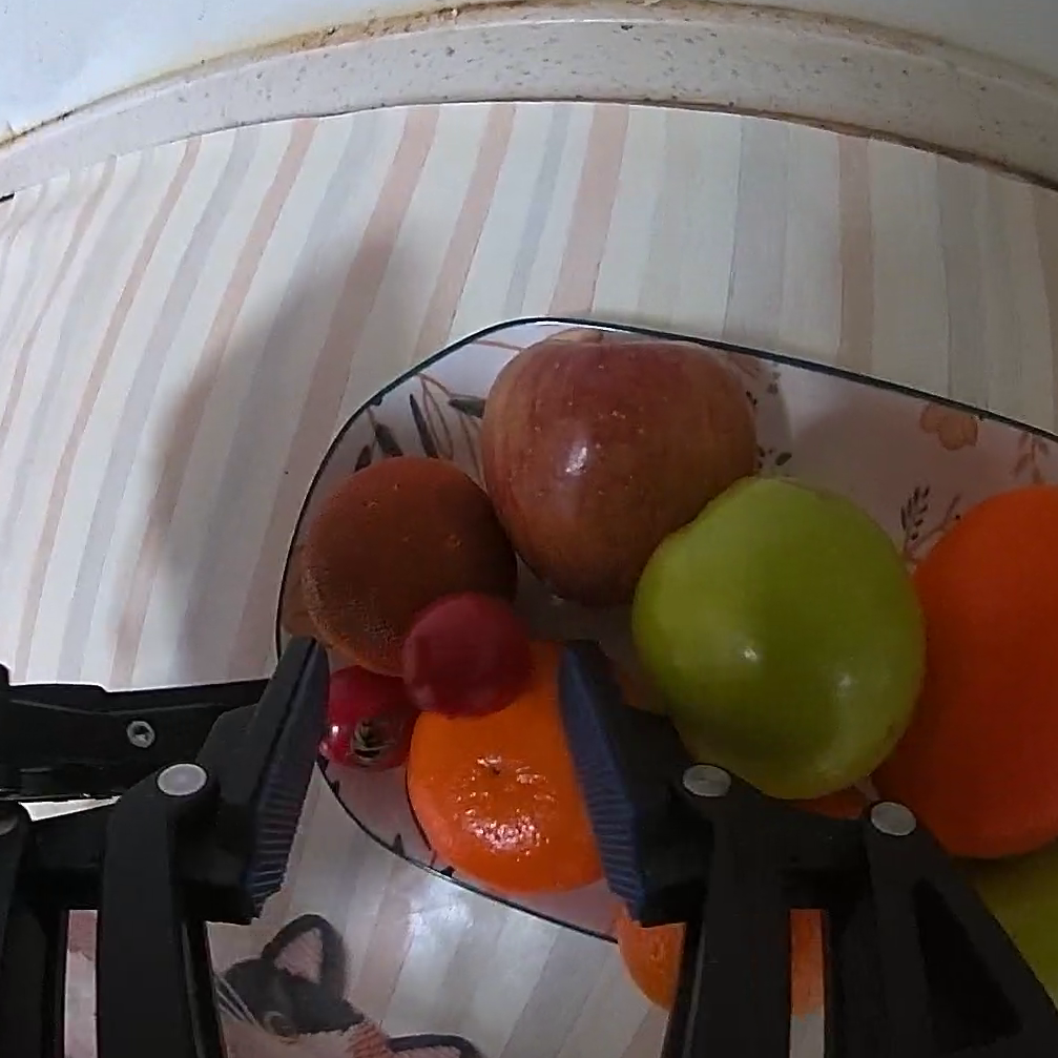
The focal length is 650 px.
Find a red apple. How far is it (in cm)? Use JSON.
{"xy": [613, 460], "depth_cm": 12.4}
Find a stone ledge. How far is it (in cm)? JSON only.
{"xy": [551, 59], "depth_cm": 20.9}
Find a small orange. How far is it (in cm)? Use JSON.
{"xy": [498, 795], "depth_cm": 12.9}
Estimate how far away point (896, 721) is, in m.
0.09
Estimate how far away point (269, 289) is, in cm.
26.0
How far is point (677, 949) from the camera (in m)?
0.10
